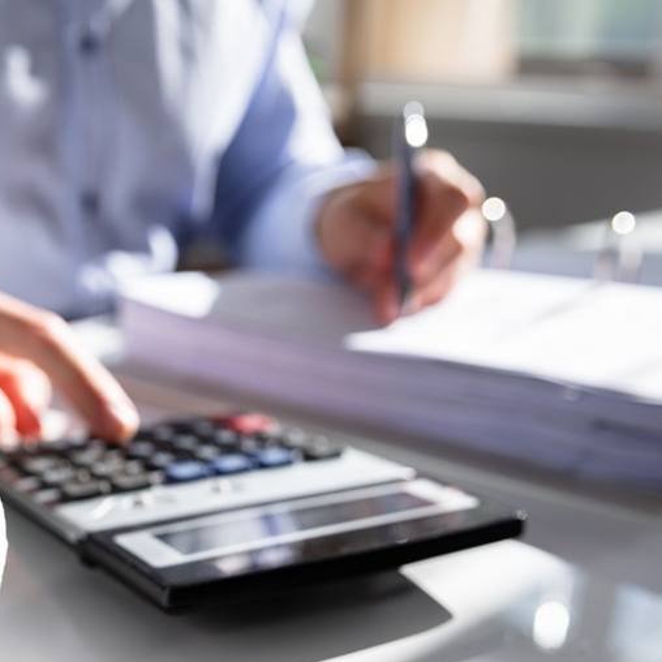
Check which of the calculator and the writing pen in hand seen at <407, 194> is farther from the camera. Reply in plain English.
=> Between the calculator and the writing pen in hand seen at <407, 194>, the more distant from the lens is the writing pen in hand.
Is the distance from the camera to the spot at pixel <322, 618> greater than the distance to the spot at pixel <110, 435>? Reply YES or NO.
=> NO
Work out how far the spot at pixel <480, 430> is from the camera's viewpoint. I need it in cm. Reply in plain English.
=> In camera coordinates, the spot at pixel <480, 430> has a depth of 67cm.
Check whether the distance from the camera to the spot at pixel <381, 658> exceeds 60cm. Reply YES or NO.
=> NO
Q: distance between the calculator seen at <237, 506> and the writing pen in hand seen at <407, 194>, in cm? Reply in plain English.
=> The real-world distance between the calculator seen at <237, 506> and the writing pen in hand seen at <407, 194> is approximately 28cm.
